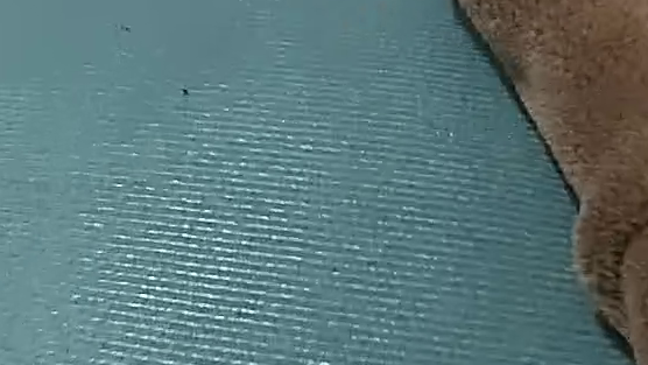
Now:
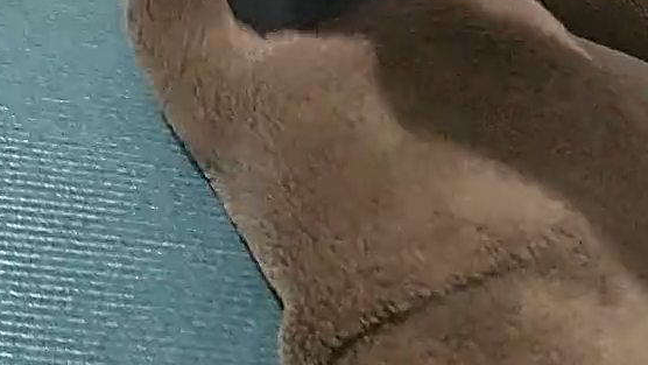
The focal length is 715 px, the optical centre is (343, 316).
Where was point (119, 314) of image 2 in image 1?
[404, 225]
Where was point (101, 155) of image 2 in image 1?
[386, 85]
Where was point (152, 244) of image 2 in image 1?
[436, 163]
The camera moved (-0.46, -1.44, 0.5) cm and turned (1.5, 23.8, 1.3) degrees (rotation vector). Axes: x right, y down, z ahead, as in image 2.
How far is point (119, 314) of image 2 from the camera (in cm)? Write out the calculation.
Match in image 1: (404, 225)
Lens distortion: too large to triangulate
Depth by eye ≈ 13.5 cm
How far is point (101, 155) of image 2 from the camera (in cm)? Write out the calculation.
Match in image 1: (386, 85)
Lens distortion: too large to triangulate
Depth by eye ≈ 14.9 cm
